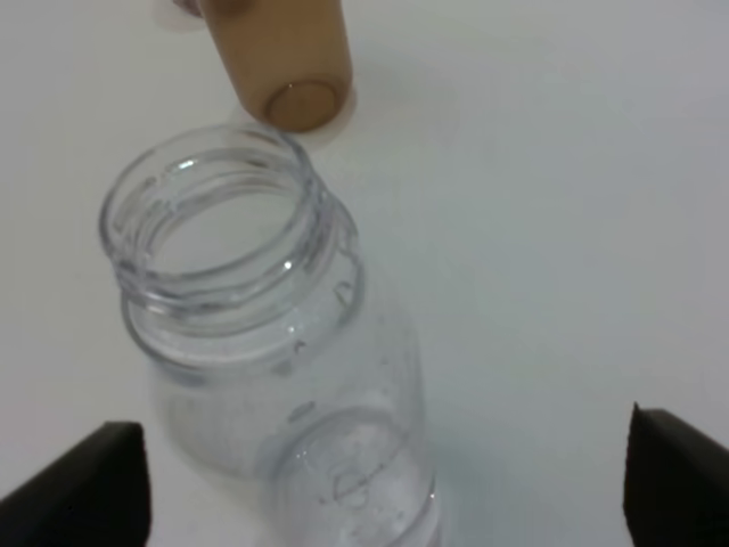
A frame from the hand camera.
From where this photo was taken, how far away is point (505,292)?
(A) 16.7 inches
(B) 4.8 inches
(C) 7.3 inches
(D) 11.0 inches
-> (D)
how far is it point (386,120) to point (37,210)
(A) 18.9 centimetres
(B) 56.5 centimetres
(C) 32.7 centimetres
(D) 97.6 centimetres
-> (A)
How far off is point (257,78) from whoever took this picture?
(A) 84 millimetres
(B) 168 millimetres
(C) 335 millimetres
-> (C)
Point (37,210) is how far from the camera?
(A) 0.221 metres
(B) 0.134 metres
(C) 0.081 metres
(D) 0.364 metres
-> (D)
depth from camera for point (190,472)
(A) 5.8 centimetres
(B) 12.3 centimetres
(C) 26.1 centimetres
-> (C)
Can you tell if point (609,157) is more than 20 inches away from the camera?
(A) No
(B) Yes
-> (A)
